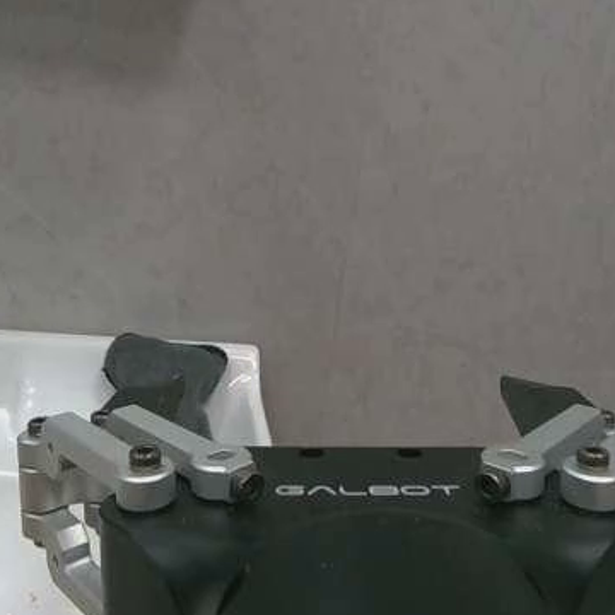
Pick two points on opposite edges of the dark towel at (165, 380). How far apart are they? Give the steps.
Real size ≈ 10.0 cm
Edge pixels: (105, 366), (211, 392)
Size in pixels = √((211 − 105)² + (392 − 366)²) = 109 px
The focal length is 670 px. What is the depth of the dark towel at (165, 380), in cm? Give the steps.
Distance from the camera = focal length × real size / size in pixels = 670 × 10.0 / 109 = 61.5 cm
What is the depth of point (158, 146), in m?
0.623
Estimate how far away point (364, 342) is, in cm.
70.8
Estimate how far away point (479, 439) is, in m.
0.761
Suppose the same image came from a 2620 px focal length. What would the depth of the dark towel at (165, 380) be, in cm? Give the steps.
Distance from the camera = focal length × real size / size in pixels = 2620 × 10.0 / 109 = 240.4 cm
